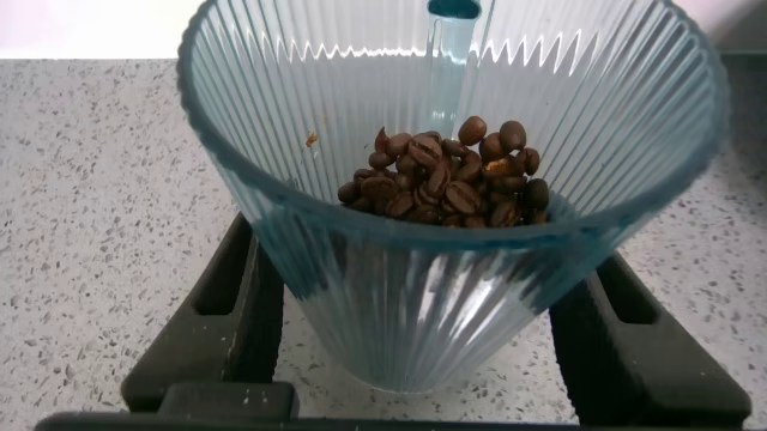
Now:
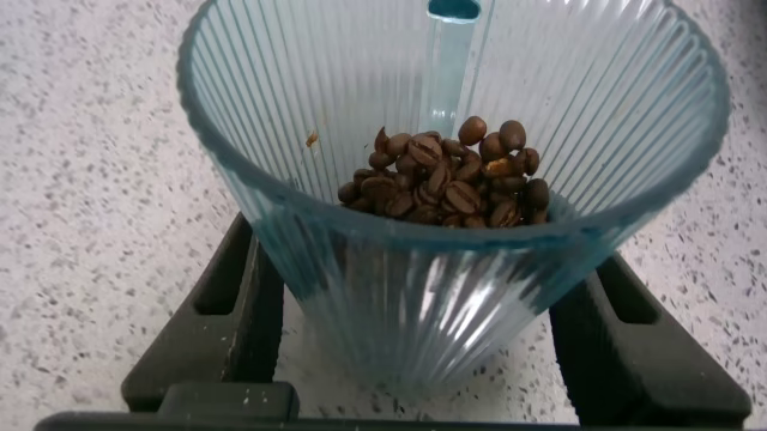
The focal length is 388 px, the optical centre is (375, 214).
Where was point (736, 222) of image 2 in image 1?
[696, 257]
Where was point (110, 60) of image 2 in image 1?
[150, 125]
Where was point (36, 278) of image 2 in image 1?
[97, 323]
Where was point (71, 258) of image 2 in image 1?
[126, 304]
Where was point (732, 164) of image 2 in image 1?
[691, 206]
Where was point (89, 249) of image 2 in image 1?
[141, 296]
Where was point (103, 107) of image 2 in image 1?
[146, 168]
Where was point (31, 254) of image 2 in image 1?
[92, 301]
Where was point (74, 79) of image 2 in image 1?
[119, 143]
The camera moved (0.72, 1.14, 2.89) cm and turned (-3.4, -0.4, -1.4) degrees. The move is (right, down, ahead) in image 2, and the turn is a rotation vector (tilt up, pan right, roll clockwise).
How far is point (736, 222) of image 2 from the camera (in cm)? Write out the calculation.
Match in image 1: (696, 257)
Lens distortion: small
With the camera's turn undone = (696, 257) rotated by (3.4, 0.4, 1.4) degrees = (698, 242)
Shift in x = 698 - 736 = -38 px
Pixels from centre = 698 - 375 = 323 px
Depth = (focal length * move right - pixels from centre * move ahead) / shift = (388 * 0.72 - 323 * 2.89) / (-38) = (279.36 - 933.47) / (-38) = -654.11 / (-38) = 17.2 cm
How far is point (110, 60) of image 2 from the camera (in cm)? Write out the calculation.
Match in image 1: (150, 125)
Lens distortion: small
With the camera's turn undone = (150, 125) rotated by (3.4, 0.4, 1.4) degrees = (153, 95)
Shift in x = 153 - 110 = 43 px
Pixels from centre = 153 - 375 = -222 px
Depth = (focal length * move right - pixels from centre * move ahead) / shift = (388 * 0.72 - (-222) * 2.89) / 43 = (279.36 - (-641.58)) / 43 = 920.94 / 43 = 21.4 cm
